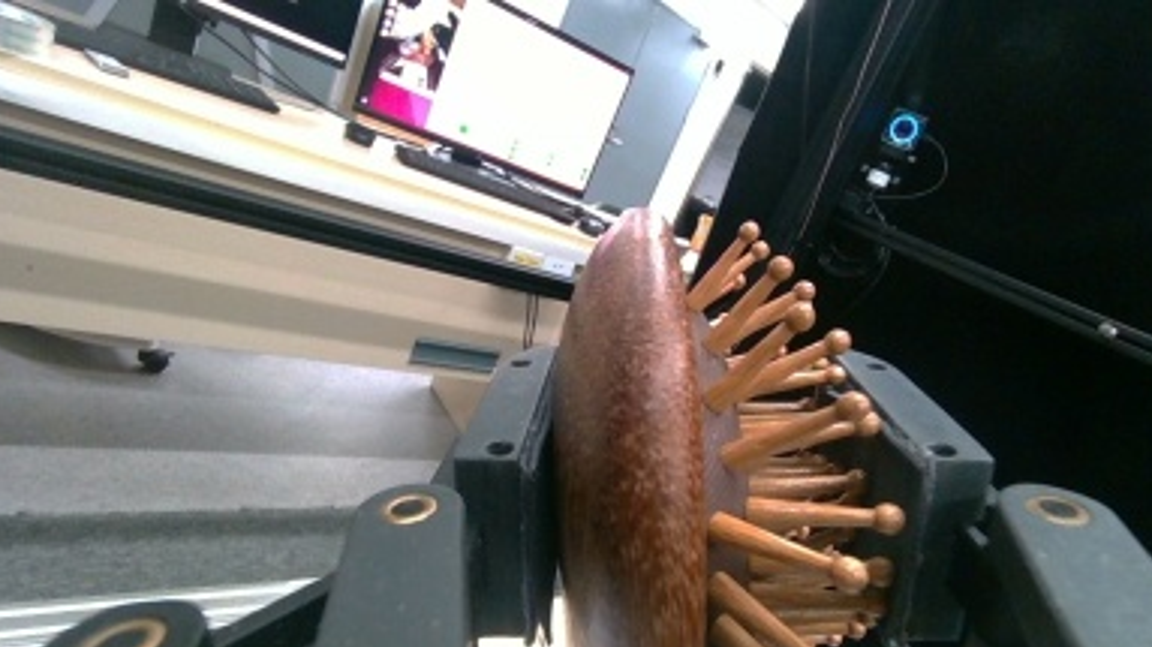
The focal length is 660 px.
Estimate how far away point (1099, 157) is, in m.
1.073
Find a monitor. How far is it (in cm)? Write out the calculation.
Position in the image: (482, 82)
Endpoints: (373, 39), (611, 125)
Span in the image = √((611 − 373)² + (125 − 39)²) = 253 px
Actual span ≈ 60.2 cm
Distance = focal length × actual span / span in the image = 660 × 60.2 / 253 = 157.0 cm
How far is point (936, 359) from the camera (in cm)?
128.3
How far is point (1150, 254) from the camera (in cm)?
100.3
